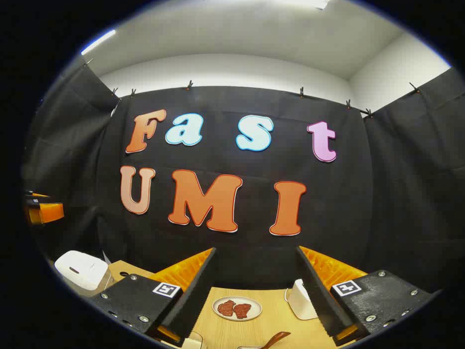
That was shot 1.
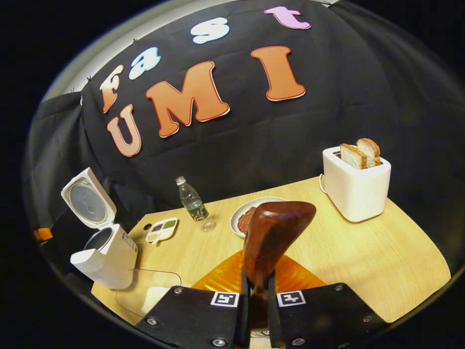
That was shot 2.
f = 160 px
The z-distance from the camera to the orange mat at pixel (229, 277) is 89 millimetres.
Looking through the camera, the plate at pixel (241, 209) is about 550 millimetres away.
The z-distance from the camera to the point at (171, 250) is 479 millimetres.
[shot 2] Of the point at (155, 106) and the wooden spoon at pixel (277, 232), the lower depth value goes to the wooden spoon at pixel (277, 232).
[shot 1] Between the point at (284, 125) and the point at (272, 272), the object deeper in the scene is the point at (284, 125).
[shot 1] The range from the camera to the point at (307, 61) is 1682 millimetres.
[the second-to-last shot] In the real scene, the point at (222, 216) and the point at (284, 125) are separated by 655 millimetres, point to point.
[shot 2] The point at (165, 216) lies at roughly 782 millimetres from the camera.
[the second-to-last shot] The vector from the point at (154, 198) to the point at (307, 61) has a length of 2767 millimetres.
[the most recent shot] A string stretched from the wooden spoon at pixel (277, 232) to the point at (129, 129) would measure 918 millimetres.
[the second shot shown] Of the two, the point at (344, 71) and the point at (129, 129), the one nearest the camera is the point at (344, 71).
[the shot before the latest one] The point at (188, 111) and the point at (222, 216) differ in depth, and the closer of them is the point at (222, 216).
